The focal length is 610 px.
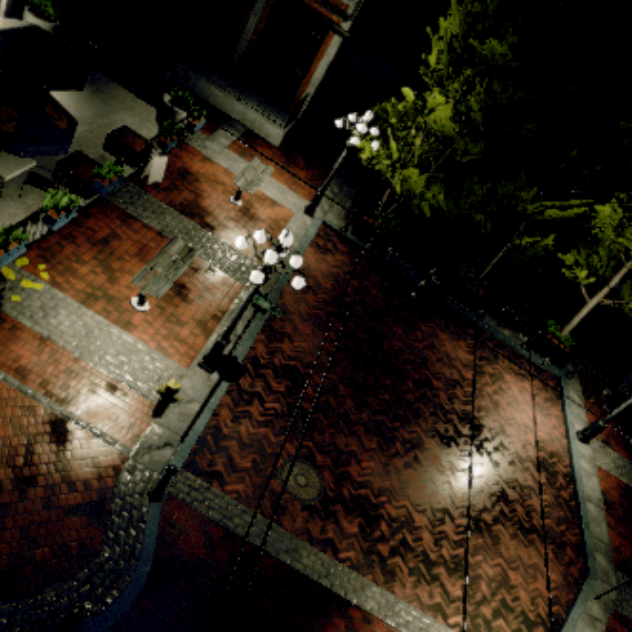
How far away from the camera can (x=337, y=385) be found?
14.8m

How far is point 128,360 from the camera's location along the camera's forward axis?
38.6 ft

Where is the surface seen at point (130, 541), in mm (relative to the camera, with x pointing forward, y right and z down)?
(9223, -2944, 3579)

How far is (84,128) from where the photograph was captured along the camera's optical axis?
1693cm

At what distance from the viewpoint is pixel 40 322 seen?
11.3 meters

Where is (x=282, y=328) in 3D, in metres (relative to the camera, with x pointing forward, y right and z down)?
(15.34, -0.87, 0.35)

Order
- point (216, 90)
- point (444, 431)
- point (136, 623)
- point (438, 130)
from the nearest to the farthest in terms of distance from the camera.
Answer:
1. point (136, 623)
2. point (444, 431)
3. point (438, 130)
4. point (216, 90)

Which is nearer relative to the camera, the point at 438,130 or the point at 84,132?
the point at 84,132

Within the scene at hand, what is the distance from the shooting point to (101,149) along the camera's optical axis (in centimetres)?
1663

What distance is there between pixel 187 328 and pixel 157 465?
12.4ft

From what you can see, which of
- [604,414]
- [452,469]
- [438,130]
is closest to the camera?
[452,469]

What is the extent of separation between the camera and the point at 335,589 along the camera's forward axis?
34.9 feet

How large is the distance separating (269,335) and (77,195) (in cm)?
542

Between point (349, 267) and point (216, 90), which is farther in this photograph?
point (216, 90)

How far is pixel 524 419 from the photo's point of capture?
18.2 metres

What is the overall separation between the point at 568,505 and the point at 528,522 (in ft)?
6.68

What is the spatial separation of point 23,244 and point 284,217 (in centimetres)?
924

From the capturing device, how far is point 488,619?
12.0 metres

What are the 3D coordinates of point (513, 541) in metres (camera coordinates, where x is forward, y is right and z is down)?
(14.06, 4.53, 5.25)

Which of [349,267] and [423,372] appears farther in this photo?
[349,267]

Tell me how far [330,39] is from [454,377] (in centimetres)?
1320

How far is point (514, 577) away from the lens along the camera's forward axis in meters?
13.2

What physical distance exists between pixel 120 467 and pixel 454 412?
9.63 m
